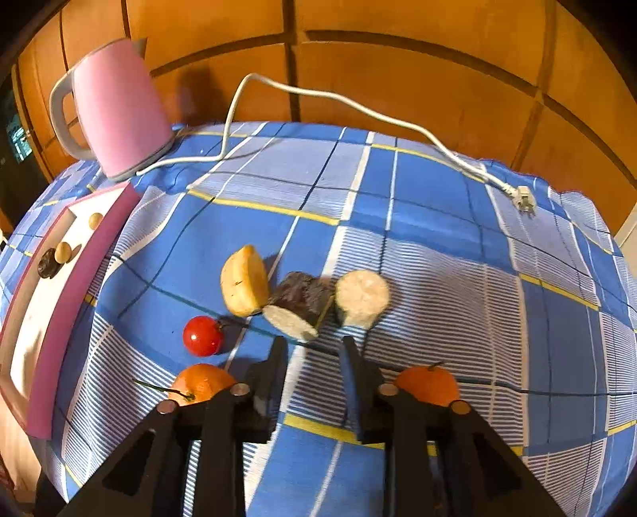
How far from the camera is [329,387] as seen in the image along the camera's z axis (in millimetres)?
131

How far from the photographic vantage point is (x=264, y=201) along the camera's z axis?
0.221 meters

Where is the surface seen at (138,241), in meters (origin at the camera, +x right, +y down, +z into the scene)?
(-0.162, -0.034, 0.183)

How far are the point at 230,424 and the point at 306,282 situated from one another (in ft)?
0.292

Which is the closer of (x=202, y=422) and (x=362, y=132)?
(x=202, y=422)

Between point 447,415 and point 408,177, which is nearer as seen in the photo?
point 447,415

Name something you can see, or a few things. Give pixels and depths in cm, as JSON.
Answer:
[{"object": "blue checked cloth", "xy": [418, 199], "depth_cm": 22.0}]

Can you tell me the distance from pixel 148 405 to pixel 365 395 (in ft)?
0.450

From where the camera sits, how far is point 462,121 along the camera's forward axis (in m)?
0.257

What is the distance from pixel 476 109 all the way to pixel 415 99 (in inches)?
3.74

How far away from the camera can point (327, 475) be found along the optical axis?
9.9 cm

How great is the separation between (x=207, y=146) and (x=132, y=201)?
0.143 m

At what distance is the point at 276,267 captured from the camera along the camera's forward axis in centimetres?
17.9

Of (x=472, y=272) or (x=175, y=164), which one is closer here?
(x=472, y=272)

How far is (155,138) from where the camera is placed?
27.3cm

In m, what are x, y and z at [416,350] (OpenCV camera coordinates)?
(0.065, 0.046, 0.141)

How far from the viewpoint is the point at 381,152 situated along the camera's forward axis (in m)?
0.267

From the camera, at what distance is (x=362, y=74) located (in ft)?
0.838
